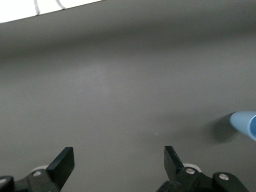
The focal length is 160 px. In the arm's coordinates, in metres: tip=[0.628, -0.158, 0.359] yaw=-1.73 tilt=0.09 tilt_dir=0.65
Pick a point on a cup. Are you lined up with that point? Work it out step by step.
Cup: at (245, 125)
Where the gripper would land: (133, 113)
Error right in the picture ~ 0.324 m
Error up in the picture ~ -0.032 m
Picture right, in the arm's axes = (cos(yaw), sin(yaw)) = (cos(-1.73), sin(-1.73)) = (-0.159, -0.987)
Picture up, in the arm's axes = (-sin(yaw), cos(yaw)) = (0.987, -0.159)
Move = error right * picture right + error up * picture up = 0.324 * (-0.159, -0.987) + (-0.032) * (0.987, -0.159) = (-0.083, -0.315) m
Goal = tip + move = (0.628, -0.158) + (-0.083, -0.315) = (0.545, -0.473) m
Length of the move = sqrt((-0.083)**2 + (-0.315)**2) = 0.326 m
Lined up (within 0.02 m)? 0.326 >= 0.02, so no
